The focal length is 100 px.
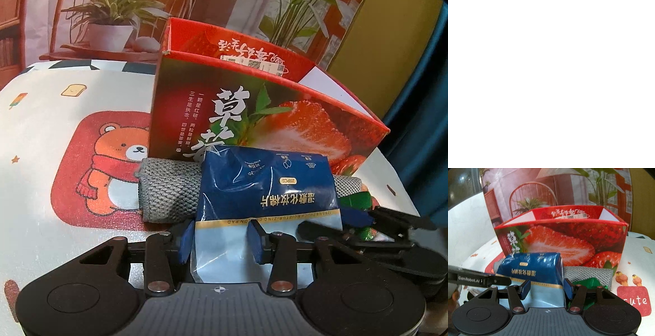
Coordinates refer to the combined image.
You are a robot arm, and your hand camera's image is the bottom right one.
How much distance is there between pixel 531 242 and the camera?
204 millimetres

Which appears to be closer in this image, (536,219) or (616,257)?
(616,257)

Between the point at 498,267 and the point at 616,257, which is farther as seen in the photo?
the point at 498,267

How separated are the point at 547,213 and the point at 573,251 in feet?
0.841

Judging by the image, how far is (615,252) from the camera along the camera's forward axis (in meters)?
0.146

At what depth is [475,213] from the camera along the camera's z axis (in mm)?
828

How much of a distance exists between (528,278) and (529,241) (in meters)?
0.086

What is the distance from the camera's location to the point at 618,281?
0.558 feet

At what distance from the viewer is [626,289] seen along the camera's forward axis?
0.147 m

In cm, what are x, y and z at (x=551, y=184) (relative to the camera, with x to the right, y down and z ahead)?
(3.1, -45.8, 47.4)

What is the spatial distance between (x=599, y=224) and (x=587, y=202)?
47.2 cm

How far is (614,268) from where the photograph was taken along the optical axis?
16.6cm

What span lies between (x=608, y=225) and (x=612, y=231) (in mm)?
14

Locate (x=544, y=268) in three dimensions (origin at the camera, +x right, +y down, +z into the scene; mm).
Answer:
(-4, 16, 144)

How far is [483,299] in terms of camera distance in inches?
2.36

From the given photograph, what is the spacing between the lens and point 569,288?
9.7cm

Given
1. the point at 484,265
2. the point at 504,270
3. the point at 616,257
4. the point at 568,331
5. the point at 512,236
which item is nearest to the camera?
the point at 568,331
